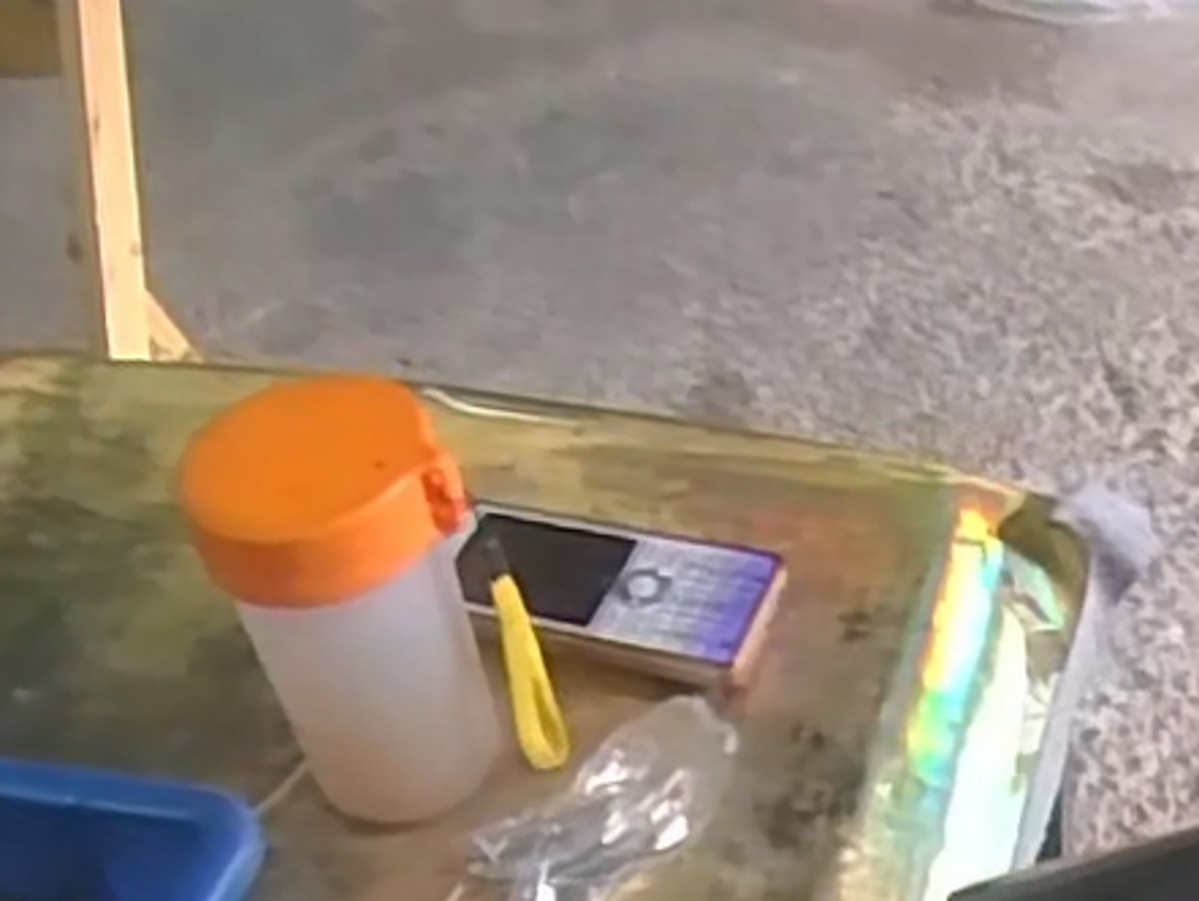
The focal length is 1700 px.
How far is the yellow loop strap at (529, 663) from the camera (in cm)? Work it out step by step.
Edge pixels: (496, 578), (552, 770)
Actual span across the view ≈ 6.0 cm
Span in pixels = sqrt((552 - 496)^2 + (770 - 578)^2) = 200 px
Distance = focal length * actual span / span in pixels = 1700 * 6.0 / 200 = 51.0 cm
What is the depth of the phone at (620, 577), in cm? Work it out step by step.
Edge pixels: (457, 562), (763, 612)
Actual span across the view ≈ 10.6 cm
Span in pixels = sqrt((763 - 457)^2 + (612 - 562)^2) = 310 px
Distance = focal length * actual span / span in pixels = 1700 * 10.6 / 310 = 58.1 cm
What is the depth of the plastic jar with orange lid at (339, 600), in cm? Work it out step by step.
Edge pixels: (264, 387), (471, 794)
Actual span across the view ≈ 13.4 cm
Span in pixels = sqrt((471 - 264)^2 + (794 - 387)^2) = 457 px
Distance = focal length * actual span / span in pixels = 1700 * 13.4 / 457 = 49.8 cm
